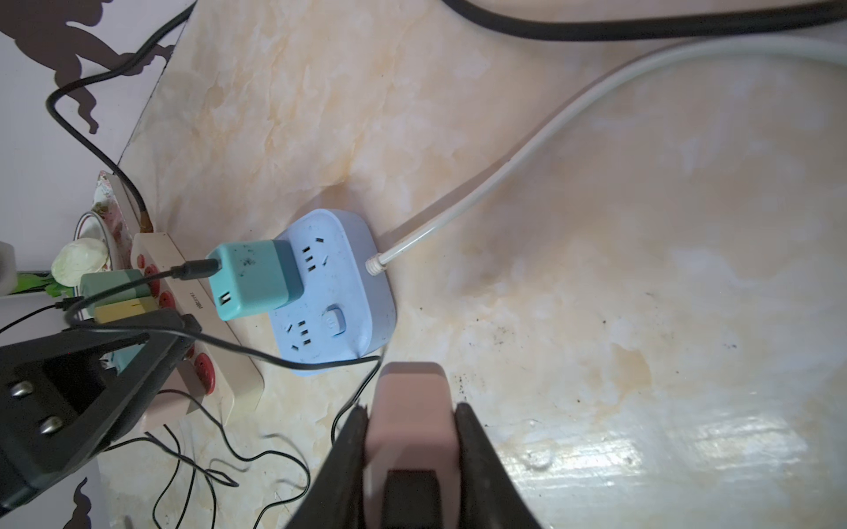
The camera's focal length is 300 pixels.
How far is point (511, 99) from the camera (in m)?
0.163
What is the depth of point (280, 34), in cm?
25.7
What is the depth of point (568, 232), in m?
0.151
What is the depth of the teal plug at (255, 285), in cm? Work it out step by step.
Actual span ≈ 4.2 cm
Opposite edges: (246, 242), (262, 312)
Span in pixels = √((262 − 246)² + (312 − 242)²) = 72 px
Distance = focal length × actual span ÷ span in pixels = 300 × 4.2 ÷ 72 = 17.5 cm
